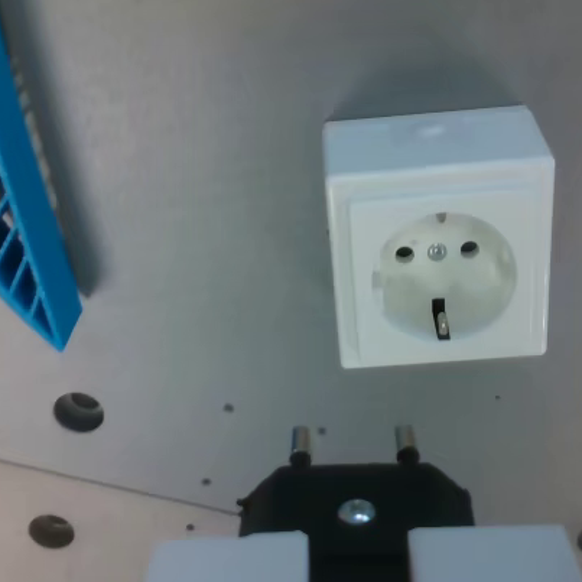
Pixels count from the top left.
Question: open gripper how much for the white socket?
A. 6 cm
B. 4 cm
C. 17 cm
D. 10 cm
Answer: A. 6 cm

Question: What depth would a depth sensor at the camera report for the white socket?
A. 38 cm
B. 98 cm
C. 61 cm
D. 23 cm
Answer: D. 23 cm

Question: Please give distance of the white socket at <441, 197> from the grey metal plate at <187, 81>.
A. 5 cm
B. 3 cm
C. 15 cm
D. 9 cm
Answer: D. 9 cm

